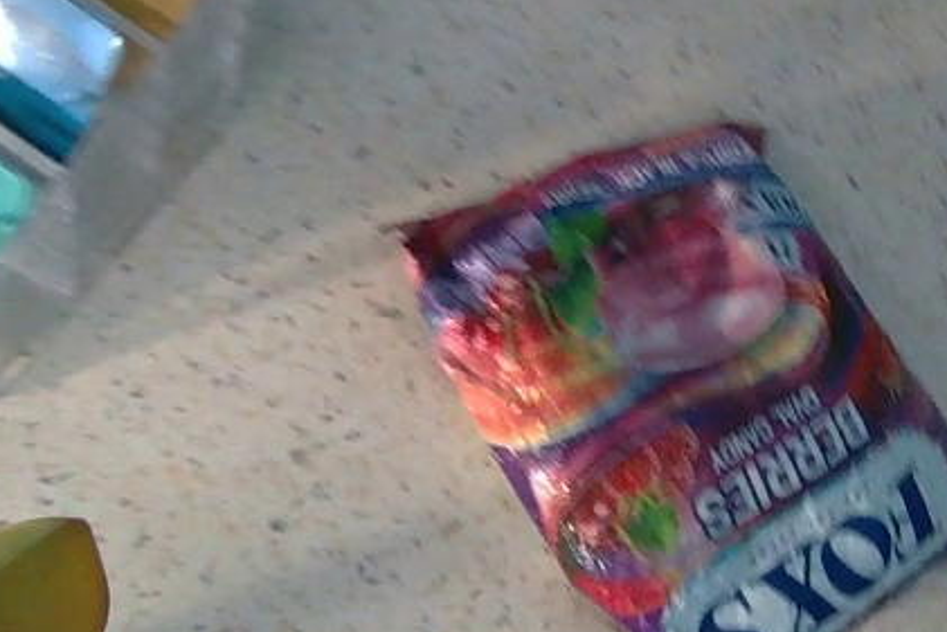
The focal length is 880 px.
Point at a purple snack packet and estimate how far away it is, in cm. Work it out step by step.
Position in the image: (702, 396)
Opposite edges: (544, 173), (844, 628)
Span in the image = √((844 − 544)² + (628 − 173)²) = 545 px
Actual span ≈ 13.6 cm
Depth = focal length × actual span ÷ span in the image = 880 × 13.6 ÷ 545 = 22.0 cm
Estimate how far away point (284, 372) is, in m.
0.229
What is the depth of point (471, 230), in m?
0.230
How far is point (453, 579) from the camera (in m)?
0.226
